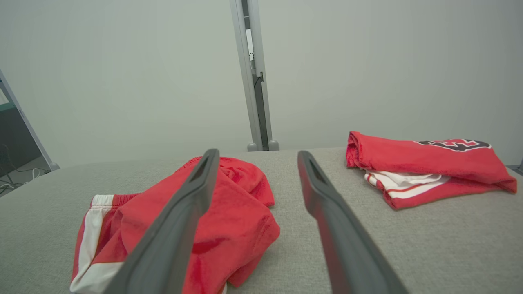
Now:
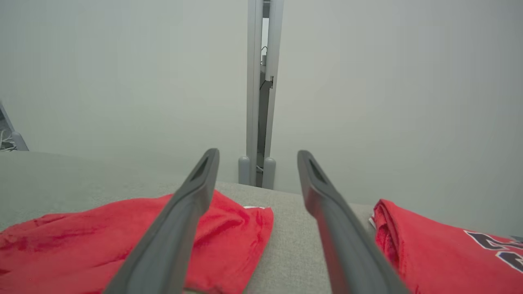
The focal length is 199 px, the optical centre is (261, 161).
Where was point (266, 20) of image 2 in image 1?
[249, 31]
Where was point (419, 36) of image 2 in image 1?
[368, 18]
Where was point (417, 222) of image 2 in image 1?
[377, 140]
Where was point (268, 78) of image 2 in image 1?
[258, 75]
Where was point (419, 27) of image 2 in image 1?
[367, 12]
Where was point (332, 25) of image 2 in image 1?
[300, 25]
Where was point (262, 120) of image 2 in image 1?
[261, 111]
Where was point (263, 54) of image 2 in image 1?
[251, 60]
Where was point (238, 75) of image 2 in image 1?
[235, 78]
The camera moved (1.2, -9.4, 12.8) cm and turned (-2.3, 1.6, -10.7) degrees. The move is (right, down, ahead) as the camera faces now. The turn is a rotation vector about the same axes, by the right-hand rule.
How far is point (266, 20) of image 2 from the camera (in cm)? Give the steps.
Match in image 1: (249, 31)
Lens distortion: small
Without the rotation = (249, 31) rotated by (2.3, -1.6, 10.7) degrees = (269, 19)
Disparity in x = 269 - 266 = 3 px, too small to triangulate
Depth by eye ≈ 49.3 cm
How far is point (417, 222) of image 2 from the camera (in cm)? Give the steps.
Match in image 1: (377, 140)
Lens distortion: small
Without the rotation = (377, 140) rotated by (2.3, -1.6, 10.7) degrees = (373, 153)
Disparity in y = 153 - 222 = -69 px
Pixels from centre = 153 - 161 = -8 px
Depth = (focal length × move down - pixels from centre × move ahead) / disparity = (199 × (-9.4) - (-8) × 12.8) / (-69) = (-1870.6 - (-102.4)) / (-69) = -1768.2 / (-69) = 25.6 cm
